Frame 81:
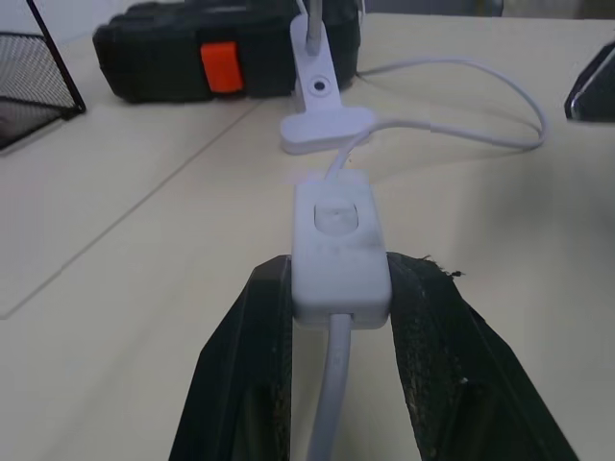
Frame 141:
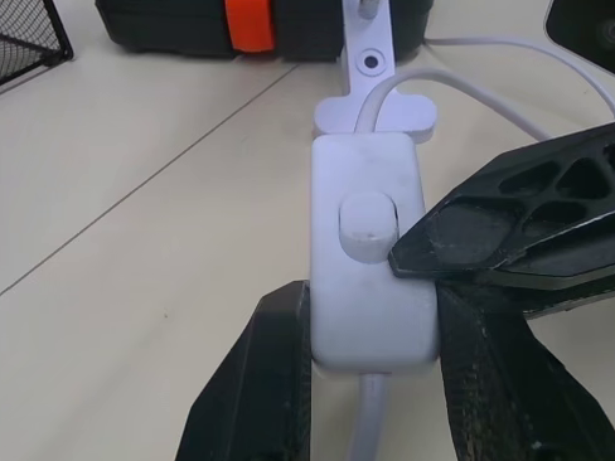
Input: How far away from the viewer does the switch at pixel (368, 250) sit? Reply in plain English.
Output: Somewhere near 9 centimeters.
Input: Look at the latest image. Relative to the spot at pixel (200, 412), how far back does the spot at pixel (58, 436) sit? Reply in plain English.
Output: Around 12 centimeters, I think.
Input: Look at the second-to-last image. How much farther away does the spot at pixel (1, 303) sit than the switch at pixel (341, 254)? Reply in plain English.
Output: By about 11 centimeters.
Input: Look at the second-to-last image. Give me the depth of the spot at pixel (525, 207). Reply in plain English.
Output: I'd estimate 22 centimeters.
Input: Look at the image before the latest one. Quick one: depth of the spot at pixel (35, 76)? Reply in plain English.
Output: That's 37 centimeters.
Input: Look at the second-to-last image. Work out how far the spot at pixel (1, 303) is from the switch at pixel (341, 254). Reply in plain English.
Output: roughly 21 centimeters
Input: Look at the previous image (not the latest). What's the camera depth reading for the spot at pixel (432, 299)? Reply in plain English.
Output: Around 7 centimeters.
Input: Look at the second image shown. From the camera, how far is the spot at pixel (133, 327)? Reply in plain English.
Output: I'd say 21 centimeters.
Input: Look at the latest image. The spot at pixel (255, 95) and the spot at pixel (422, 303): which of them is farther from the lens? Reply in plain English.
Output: It's the spot at pixel (255, 95).
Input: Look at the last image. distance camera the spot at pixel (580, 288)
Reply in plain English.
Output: 9 centimeters from the camera.
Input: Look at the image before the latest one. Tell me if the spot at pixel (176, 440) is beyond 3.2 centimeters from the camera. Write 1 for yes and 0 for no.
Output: 1
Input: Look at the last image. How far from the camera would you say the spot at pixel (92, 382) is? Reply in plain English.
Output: Depth: 20 centimeters.
